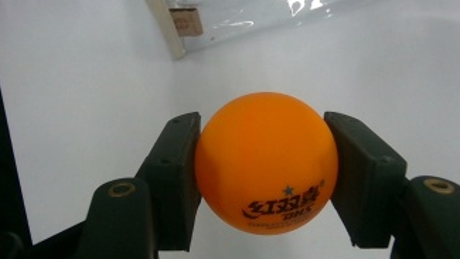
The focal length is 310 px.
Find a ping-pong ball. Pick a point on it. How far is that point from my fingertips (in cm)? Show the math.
Where the fingertips would meet: at (264, 162), depth ≈ 11.2 cm
Ping-pong ball: at (266, 160), depth ≈ 8.2 cm
Ahead = object depth - fingertip depth = 8.2 - 11.2 = -3.0 cm
Right of the fingertips ≈ -0.2 cm
Down from the fingertips ≈ -0.2 cm
Total distance = √(ahead² + right² + down²) = √((-3.0)² + (-0.2)² + (-0.2)²) = 3.0 cm
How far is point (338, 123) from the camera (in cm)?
9.7
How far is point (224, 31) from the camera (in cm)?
24.2
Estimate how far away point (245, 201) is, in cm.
8.3
